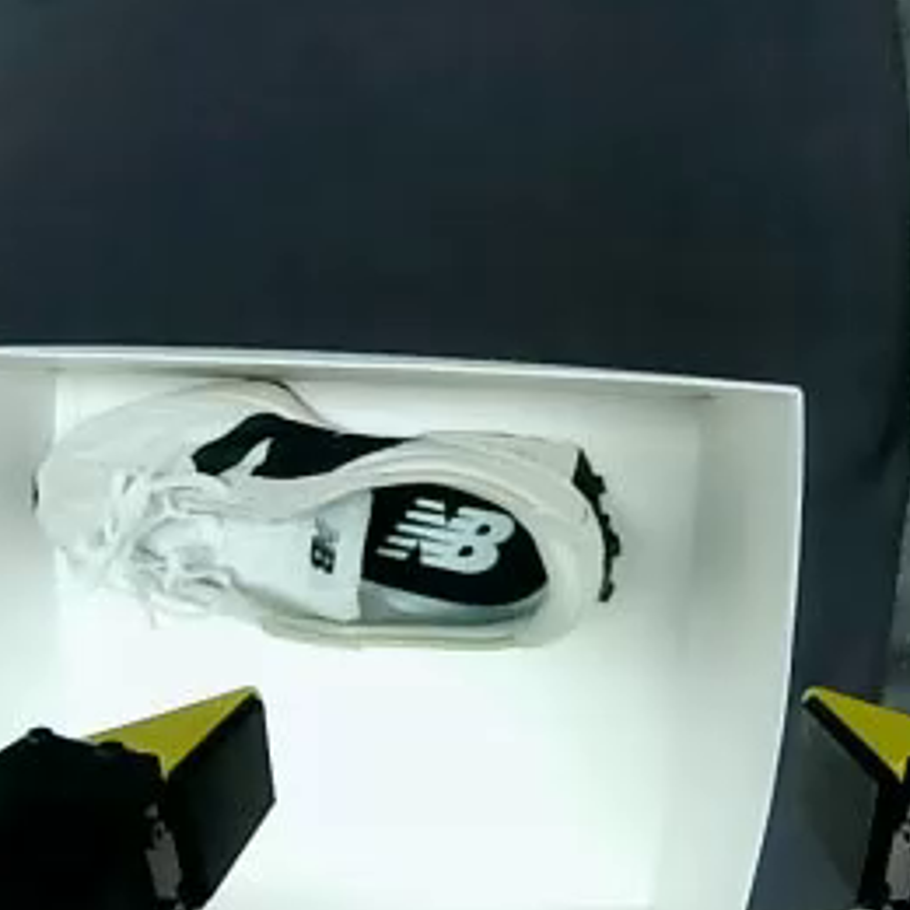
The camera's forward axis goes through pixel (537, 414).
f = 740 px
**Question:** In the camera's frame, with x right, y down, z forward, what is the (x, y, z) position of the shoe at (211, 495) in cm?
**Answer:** -13.6, 3.0, 28.8

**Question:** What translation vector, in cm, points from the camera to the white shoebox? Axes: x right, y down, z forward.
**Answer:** -2.6, 26.1, 36.6

